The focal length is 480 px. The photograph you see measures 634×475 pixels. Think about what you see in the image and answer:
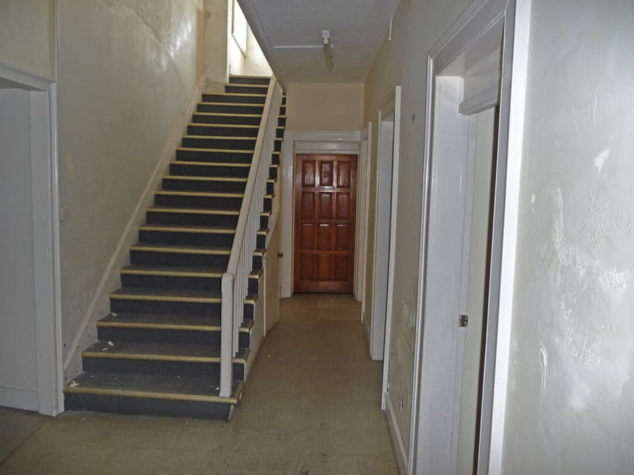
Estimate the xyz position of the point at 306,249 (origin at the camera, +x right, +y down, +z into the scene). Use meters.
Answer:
(-0.15, 0.16, 6.71)

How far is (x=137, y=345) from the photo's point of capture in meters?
3.62

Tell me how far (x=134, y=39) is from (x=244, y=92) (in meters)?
2.55

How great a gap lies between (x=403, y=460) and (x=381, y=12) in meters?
2.94

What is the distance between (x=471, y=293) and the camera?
2256mm

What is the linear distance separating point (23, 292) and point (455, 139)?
109 inches

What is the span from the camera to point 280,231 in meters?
5.61

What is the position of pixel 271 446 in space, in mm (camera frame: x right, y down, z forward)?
(-275, 1255, 2854)

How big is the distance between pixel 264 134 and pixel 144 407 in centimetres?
258

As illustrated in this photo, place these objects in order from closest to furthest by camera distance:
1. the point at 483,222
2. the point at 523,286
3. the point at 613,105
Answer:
the point at 613,105 < the point at 523,286 < the point at 483,222

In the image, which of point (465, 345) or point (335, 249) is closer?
point (465, 345)

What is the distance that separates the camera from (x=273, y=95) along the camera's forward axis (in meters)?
5.28

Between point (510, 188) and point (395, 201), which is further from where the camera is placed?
point (395, 201)

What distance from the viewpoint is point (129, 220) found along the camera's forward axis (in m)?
4.32

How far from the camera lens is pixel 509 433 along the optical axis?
1236 millimetres

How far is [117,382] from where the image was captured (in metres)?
3.31

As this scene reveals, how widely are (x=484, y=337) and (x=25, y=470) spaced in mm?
2457

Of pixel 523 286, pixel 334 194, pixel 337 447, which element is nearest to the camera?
pixel 523 286

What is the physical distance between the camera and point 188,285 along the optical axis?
13.3 feet

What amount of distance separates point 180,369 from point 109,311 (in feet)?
2.92

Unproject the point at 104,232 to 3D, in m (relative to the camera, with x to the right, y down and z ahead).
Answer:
(-1.70, -0.04, 3.82)

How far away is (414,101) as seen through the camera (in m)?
2.70

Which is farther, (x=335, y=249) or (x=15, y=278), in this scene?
(x=335, y=249)
